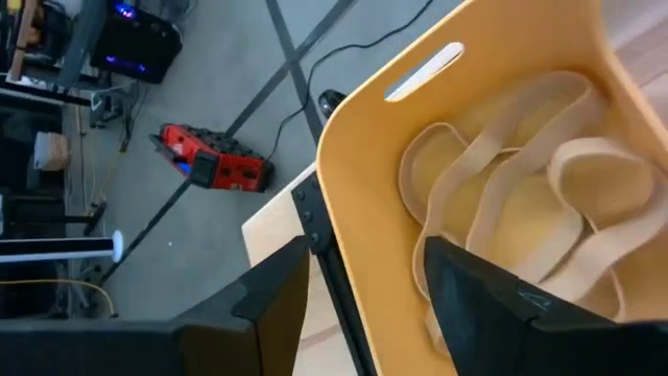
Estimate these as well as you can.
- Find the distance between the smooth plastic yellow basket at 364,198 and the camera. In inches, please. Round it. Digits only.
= 8
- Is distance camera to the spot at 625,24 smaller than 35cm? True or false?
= True
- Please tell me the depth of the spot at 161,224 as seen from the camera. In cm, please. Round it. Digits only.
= 252
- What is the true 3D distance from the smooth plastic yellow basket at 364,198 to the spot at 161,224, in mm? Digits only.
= 2684
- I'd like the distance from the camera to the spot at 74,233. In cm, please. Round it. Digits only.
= 355
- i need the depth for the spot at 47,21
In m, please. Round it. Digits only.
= 2.68
